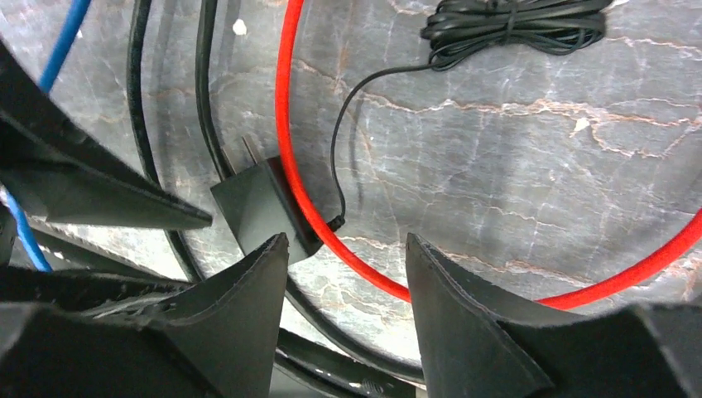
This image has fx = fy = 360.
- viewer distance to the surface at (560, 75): 14.2 cm.
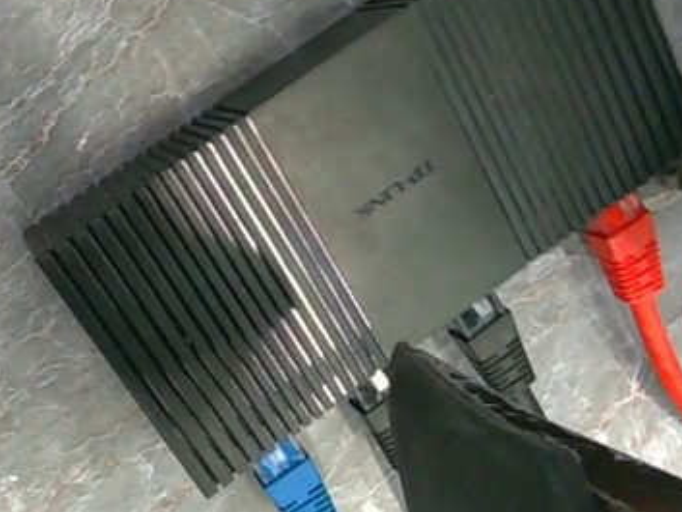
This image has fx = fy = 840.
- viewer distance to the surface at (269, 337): 17.5 cm.
